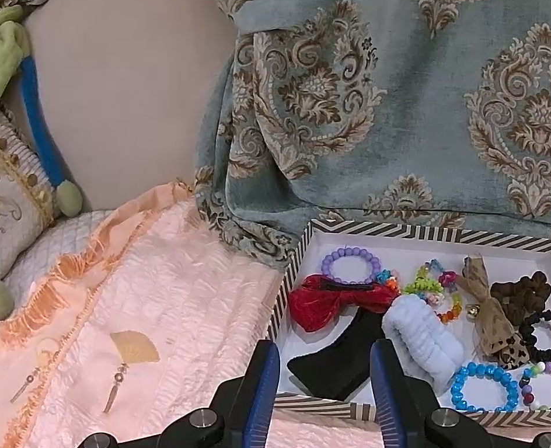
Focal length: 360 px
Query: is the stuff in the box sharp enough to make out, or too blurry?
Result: It's sharp enough to make out, including individual beads on the bracelets.
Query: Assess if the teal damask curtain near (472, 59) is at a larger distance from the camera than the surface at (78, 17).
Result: No
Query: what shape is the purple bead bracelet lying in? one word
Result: Round
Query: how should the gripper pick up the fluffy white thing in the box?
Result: Close gently around its middle and lift straight up, since it looks soft and will squash.
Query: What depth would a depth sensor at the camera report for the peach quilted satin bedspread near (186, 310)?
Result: About 15.2 in
